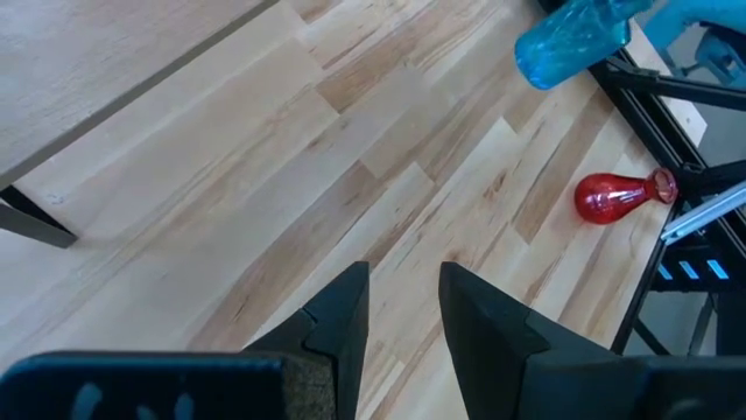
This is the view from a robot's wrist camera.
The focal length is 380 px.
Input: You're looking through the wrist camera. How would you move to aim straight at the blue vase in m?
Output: 0.181 m to the right / 0.094 m up
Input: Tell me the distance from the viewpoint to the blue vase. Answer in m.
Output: 0.350 m
